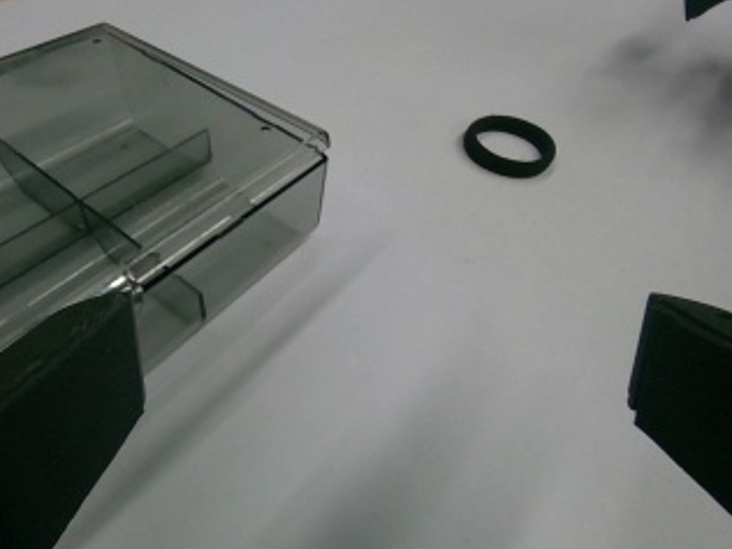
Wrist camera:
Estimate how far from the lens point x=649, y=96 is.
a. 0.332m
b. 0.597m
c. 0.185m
a

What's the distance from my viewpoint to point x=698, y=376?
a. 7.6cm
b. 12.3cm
a

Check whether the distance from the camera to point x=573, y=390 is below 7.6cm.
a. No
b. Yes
a

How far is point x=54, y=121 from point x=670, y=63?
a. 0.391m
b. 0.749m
a

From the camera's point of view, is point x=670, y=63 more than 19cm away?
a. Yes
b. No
a

